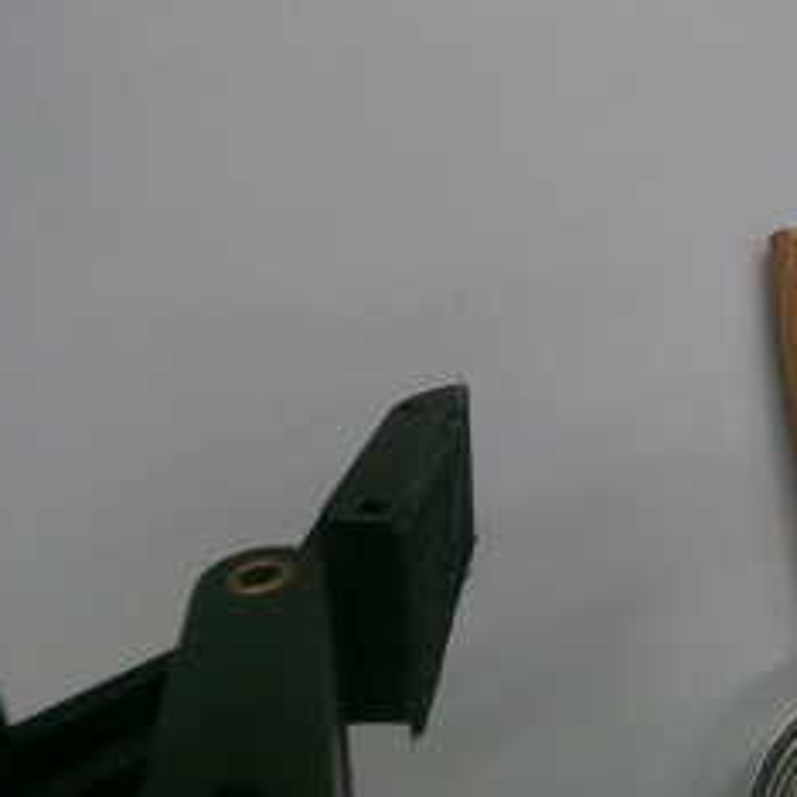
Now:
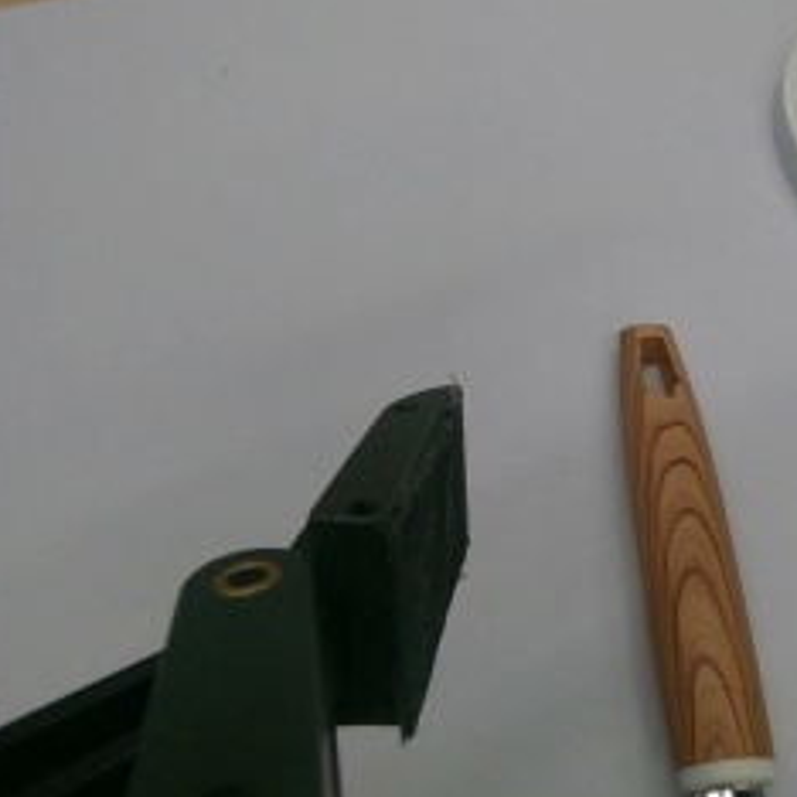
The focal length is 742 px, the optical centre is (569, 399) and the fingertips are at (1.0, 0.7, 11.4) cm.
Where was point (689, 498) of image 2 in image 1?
out of view
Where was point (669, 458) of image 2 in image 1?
out of view
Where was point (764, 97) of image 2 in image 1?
out of view
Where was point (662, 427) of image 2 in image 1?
out of view
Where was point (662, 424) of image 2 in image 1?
out of view
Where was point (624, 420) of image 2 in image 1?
[776, 309]
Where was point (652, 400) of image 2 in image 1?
out of view
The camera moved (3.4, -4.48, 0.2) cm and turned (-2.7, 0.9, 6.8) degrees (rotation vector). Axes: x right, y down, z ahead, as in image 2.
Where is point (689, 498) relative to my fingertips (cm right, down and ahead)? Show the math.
In image 1: out of view, so can't triangulate
Depth by eye ≈ 17.2 cm
Right of the camera = (x − centre x) × depth / focal length = (689 − 569) × 17.2 / 742 = 2.8 cm
Down from the camera = (y − centre y) × depth / focal length = (498 − 399) × 17.2 / 742 = 2.3 cm
From the fingertips = (right, down, depth) − fingertips = (2.8, 2.3, 17.2) − (1.0, 0.7, 11.4) = (1.8, 1.6, 5.8) cm
Would the fingertips close on that exact spot? no
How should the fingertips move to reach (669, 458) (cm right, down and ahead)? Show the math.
In image 1: out of view, so can't triangulate
Depth by eye ≈ 17.8 cm
Right of the camera = (x − centre x) × depth / focal length = (669 − 569) × 17.8 / 742 = 2.4 cm
Down from the camera = (y − centre y) × depth / focal length = (458 − 399) × 17.8 / 742 = 1.4 cm
From the fingertips = (right, down, depth) − fingertips = (2.4, 1.4, 17.8) − (1.0, 0.7, 11.4) = (1.4, 0.7, 6.4) cm
Would the fingertips close on that exact spot? no
